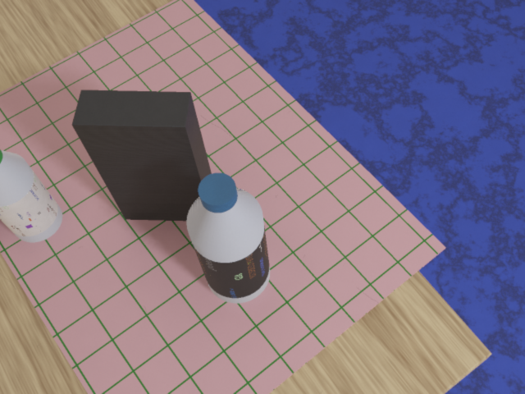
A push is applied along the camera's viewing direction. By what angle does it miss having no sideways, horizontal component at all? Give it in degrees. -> 30 degrees.
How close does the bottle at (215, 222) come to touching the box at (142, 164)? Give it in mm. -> 34 mm.
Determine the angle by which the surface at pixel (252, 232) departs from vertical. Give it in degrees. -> 30 degrees.
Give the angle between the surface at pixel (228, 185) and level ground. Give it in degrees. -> 0 degrees.
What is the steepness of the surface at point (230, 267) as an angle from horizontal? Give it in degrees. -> 90 degrees.
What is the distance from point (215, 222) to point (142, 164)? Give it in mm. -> 115 mm.
